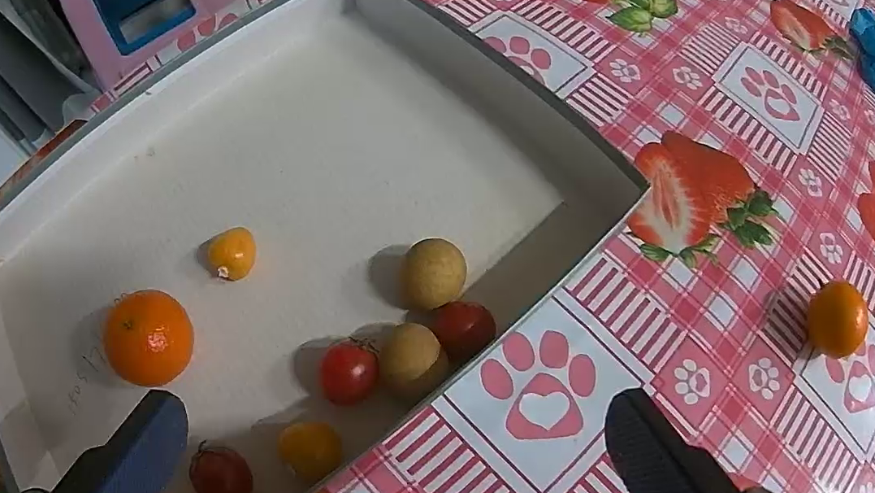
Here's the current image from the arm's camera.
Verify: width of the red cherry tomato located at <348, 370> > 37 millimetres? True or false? false
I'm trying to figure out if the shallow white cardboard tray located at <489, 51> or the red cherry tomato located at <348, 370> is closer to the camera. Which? The red cherry tomato sits closer.
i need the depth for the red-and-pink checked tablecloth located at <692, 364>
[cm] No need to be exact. Roughly 18 centimetres.
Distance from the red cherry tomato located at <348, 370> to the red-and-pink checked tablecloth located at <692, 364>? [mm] 143 millimetres or so.
